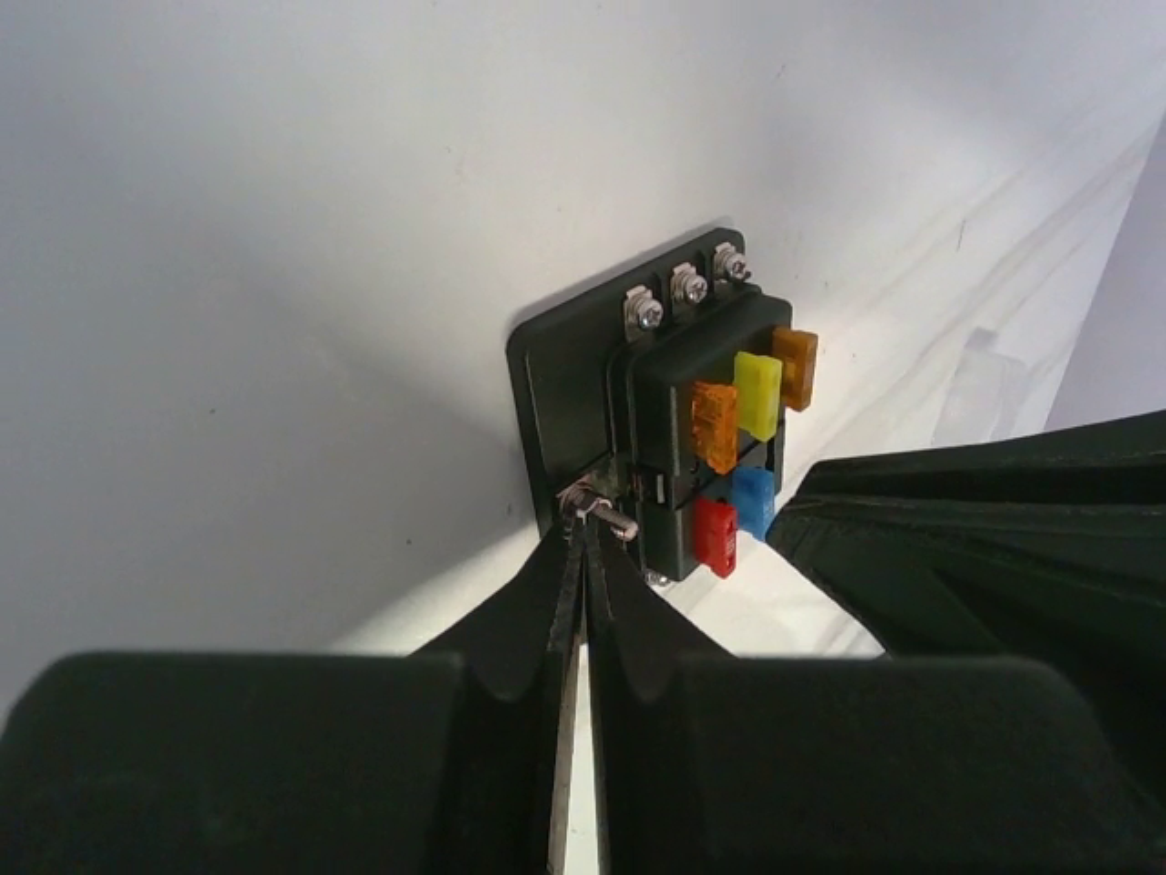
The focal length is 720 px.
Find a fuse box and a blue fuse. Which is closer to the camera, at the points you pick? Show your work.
Fuse box: at (658, 381), depth ~ 13.8 cm
Blue fuse: at (755, 493), depth ~ 16.1 cm
Depths: 13.8 < 16.1
Answer: fuse box
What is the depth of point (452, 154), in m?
0.109
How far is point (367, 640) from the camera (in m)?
0.130
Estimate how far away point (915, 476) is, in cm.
14.1
